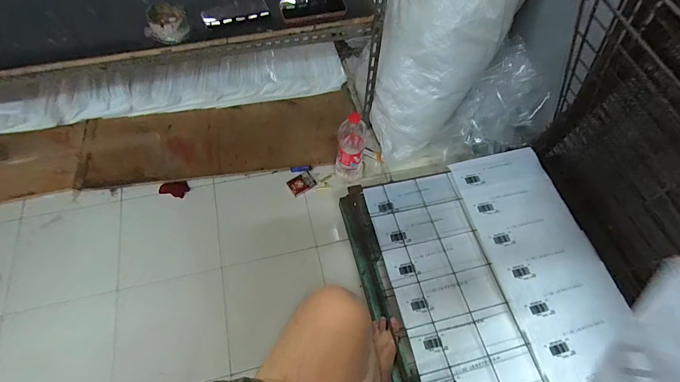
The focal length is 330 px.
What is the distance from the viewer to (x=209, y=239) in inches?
41.63

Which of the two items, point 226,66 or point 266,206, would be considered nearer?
point 266,206

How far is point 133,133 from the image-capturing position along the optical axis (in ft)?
3.972

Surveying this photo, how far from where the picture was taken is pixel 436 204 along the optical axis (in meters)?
0.979

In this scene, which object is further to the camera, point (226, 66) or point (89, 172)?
point (226, 66)

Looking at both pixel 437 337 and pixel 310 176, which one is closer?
pixel 437 337

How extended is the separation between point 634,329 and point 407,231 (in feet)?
2.192

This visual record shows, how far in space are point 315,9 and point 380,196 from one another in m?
0.542

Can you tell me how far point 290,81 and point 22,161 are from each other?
1.045 m

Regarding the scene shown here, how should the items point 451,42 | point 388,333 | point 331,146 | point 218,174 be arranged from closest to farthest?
1. point 388,333
2. point 451,42
3. point 218,174
4. point 331,146

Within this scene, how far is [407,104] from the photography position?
3.669 feet

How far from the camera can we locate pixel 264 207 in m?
1.110

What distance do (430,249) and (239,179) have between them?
0.680m

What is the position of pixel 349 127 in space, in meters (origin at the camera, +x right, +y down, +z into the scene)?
(0.028, -0.181, 0.937)

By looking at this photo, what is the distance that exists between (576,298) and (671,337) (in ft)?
2.329

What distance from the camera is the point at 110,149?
117.8 centimetres

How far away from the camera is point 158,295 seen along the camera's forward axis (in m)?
0.940

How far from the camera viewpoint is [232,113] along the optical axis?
1.259m

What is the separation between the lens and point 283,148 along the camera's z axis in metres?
1.247

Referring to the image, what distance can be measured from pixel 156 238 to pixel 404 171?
86.5cm

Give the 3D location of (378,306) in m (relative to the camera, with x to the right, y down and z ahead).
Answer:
(0.100, 0.302, 0.864)

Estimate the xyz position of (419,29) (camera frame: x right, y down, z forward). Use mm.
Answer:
(249, -509, 1040)

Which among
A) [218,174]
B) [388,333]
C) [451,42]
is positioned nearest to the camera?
[388,333]
